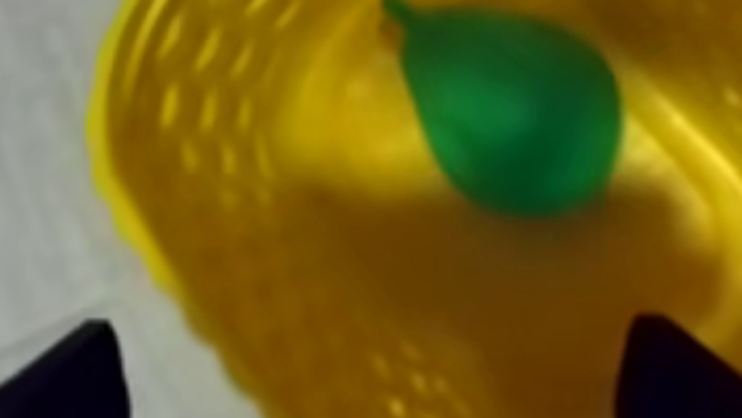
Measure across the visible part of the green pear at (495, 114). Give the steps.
Physical size ≈ 6.9 cm
Edge pixels: (482, 205), (510, 13)
Size in pixels = sqrt((510 - 482)^2 + (205 - 13)^2) = 194 px
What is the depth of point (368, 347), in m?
0.261
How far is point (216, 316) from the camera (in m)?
0.203
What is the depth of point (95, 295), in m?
0.325
